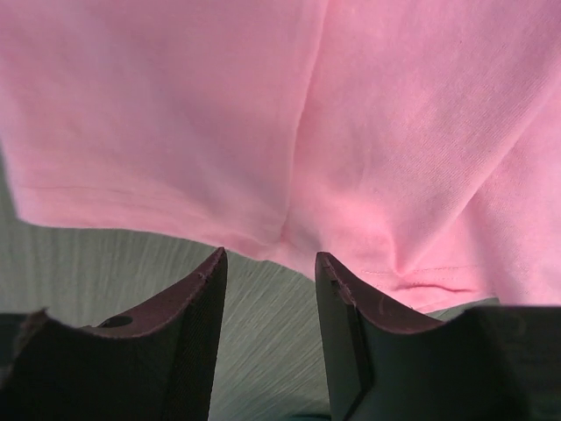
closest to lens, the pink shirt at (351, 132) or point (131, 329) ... Point (131, 329)
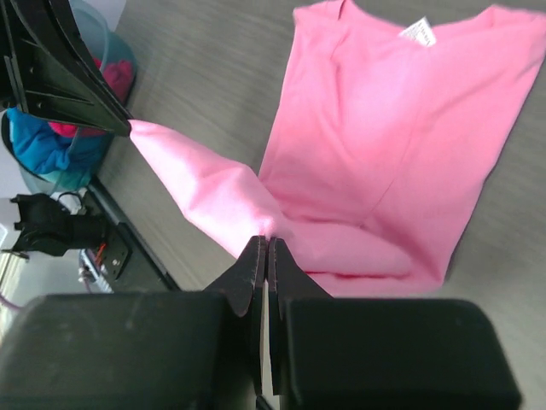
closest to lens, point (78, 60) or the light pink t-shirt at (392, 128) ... Point (78, 60)
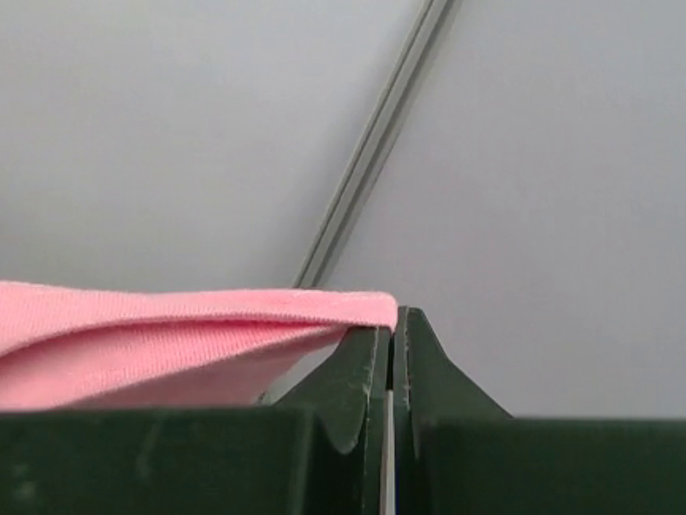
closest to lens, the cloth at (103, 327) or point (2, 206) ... The cloth at (103, 327)
